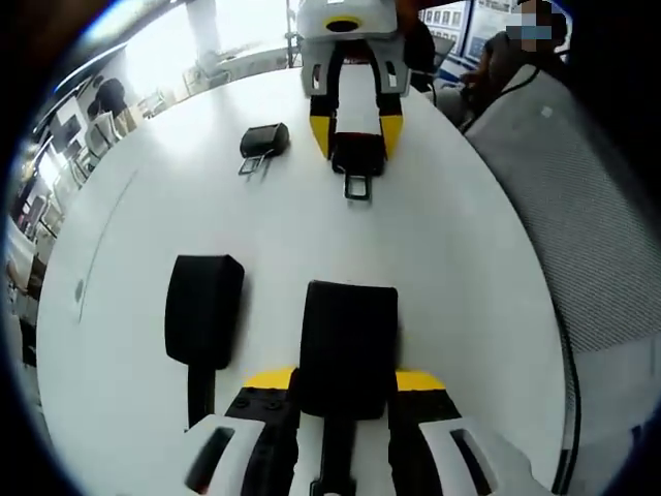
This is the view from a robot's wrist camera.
How far does the point at (364, 287) lie from the point of view of this shot, in cm?
Answer: 11.2
How far does the point at (183, 275) lie from the point of view of this shot, in cm?
Answer: 11.7
How far does the point at (298, 212) lie from the point of view of this shot, in cm?
Answer: 17.4
